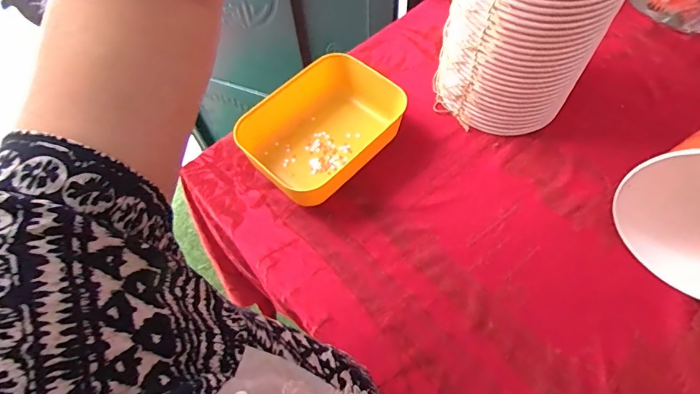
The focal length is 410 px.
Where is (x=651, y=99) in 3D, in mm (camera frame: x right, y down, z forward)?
(380, -123, 519)

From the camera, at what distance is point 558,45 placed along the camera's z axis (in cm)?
43.6

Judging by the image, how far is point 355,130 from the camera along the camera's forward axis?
546mm

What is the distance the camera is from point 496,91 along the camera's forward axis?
47.4 cm

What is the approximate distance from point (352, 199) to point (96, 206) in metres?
0.34

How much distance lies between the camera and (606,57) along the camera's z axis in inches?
22.68

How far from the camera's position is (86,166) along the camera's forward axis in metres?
0.18

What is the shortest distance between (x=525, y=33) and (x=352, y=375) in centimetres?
36.2

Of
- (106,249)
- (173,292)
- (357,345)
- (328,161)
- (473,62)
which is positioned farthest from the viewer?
(328,161)

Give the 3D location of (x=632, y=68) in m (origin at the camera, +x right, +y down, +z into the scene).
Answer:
(0.384, -0.174, 0.559)

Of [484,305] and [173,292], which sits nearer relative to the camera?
[173,292]

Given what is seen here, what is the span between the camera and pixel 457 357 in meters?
0.41

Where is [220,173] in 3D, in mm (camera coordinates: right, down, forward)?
(-166, -30, 528)

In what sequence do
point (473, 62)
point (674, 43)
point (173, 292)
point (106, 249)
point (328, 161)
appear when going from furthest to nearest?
point (674, 43) → point (328, 161) → point (473, 62) → point (173, 292) → point (106, 249)

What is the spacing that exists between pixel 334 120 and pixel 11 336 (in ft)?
1.45

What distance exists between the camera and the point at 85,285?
0.17 metres

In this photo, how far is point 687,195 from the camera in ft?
1.41

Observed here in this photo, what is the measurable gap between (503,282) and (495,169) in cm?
14.4

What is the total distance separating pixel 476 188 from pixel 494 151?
0.06 m

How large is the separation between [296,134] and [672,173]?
1.421 feet

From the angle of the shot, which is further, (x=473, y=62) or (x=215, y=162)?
(x=215, y=162)

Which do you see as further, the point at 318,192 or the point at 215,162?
the point at 215,162

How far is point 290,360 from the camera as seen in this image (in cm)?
26.5
